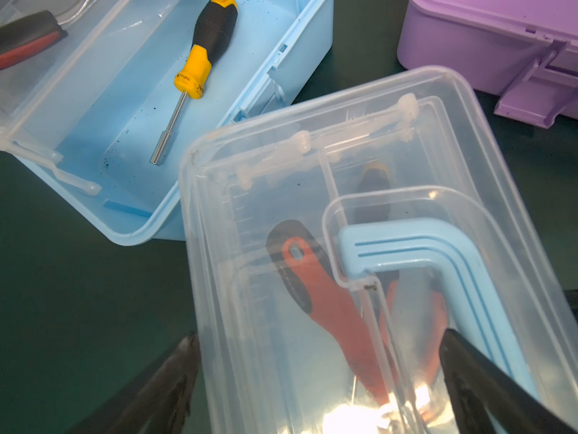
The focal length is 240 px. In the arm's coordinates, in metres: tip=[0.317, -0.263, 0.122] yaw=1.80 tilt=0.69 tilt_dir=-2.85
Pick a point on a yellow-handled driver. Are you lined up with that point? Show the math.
Yellow-handled driver: pixel (205, 48)
Where the gripper would land if lowered vertically: (328, 305)
Gap right in the image ≈ -0.123 m
Gap up in the image ≈ 0.234 m
Image right, in the arm's axes = (cos(yaw), sin(yaw)) = (cos(1.80), sin(1.80)) = (-0.227, 0.974)
Image up, in the arm's axes = (-sin(yaw), cos(yaw)) = (-0.974, -0.227)
Move = gap right × image right + gap up × image up = -0.123 × (-0.227, 0.974) + 0.234 × (-0.974, -0.227) = (-0.200, -0.173) m
Goal = tip + move = (0.317, -0.263) + (-0.200, -0.173) = (0.117, -0.436) m
Distance to move = √((-0.200)² + (-0.173)²) = 0.264 m
Lined up (within 0.02 m)? 0.264 ≥ 0.02, so no
